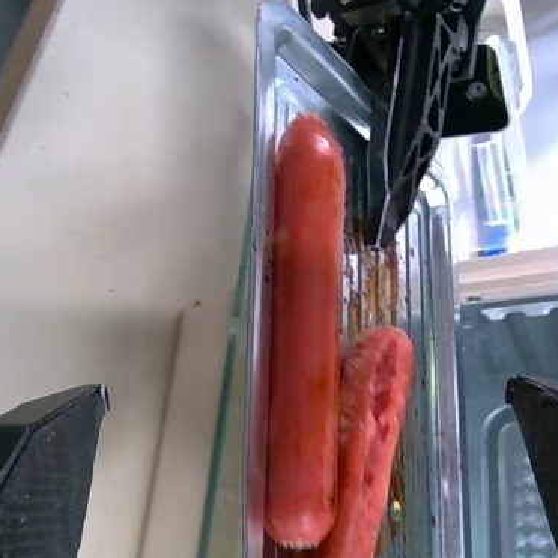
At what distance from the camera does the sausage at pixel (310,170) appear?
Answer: approx. 143 millimeters
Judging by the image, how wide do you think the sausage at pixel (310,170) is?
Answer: approx. 17 millimeters
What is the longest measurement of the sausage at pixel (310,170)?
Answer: approx. 103 millimeters
